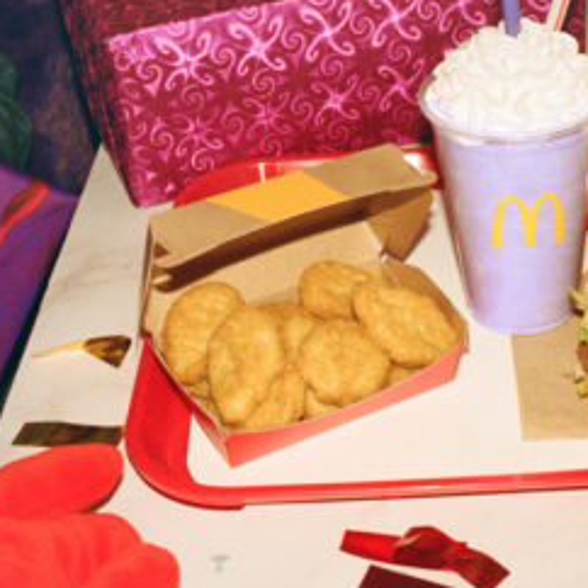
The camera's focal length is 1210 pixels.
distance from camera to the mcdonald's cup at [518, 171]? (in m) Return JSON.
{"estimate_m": 0.541}

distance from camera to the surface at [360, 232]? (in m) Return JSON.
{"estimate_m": 0.638}

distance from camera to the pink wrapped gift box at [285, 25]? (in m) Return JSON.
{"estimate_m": 0.656}

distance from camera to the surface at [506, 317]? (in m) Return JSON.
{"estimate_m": 0.596}

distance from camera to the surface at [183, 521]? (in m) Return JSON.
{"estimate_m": 0.515}

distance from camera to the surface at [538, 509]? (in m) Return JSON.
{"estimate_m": 0.507}

